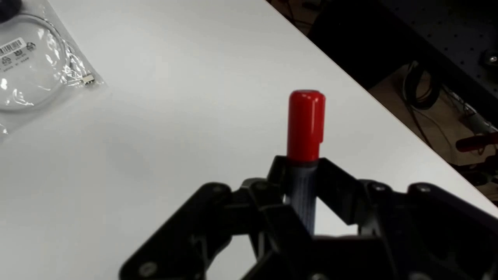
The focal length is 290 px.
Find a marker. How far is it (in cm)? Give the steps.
Pixel: (306, 100)
Edge pixels: (287, 161), (318, 163)
Size in pixels = √((318 - 287)² + (163 - 161)²) = 31 px
Real size ≈ 1.7 cm
Distance from the camera = focal length × real size / size in pixels = 290 × 1.7 / 31 = 15.9 cm
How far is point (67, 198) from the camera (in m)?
0.345
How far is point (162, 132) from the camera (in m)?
0.376
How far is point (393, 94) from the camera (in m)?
1.306
